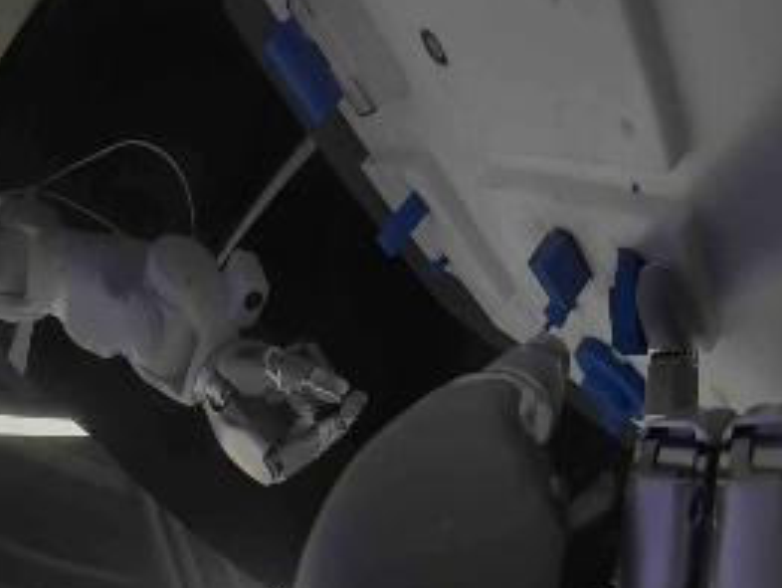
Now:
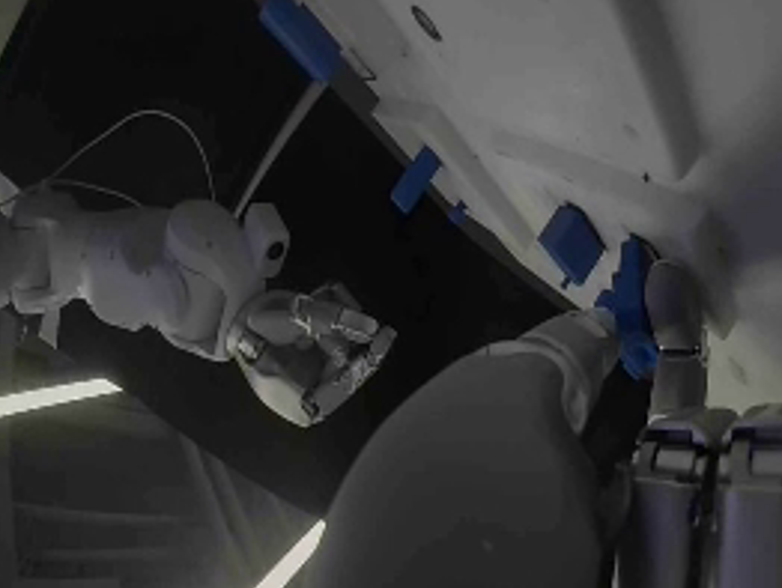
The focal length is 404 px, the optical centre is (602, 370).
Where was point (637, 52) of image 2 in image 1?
[635, 44]
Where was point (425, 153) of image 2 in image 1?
[411, 200]
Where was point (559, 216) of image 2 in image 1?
[547, 242]
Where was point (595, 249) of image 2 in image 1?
[581, 275]
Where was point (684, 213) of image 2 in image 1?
[671, 216]
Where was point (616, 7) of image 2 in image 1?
[620, 1]
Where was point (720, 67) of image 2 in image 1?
[706, 61]
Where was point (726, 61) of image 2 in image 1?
[711, 54]
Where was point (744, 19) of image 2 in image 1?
[726, 12]
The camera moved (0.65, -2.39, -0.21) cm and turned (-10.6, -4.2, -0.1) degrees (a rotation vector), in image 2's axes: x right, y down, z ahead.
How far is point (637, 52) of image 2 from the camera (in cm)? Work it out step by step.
Match in image 1: (635, 44)
Lens distortion: too large to triangulate
Depth by eye ≈ 7.1 cm
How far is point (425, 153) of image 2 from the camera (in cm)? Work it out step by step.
Match in image 1: (411, 200)
Lens distortion: too large to triangulate
Depth by eye ≈ 23.9 cm
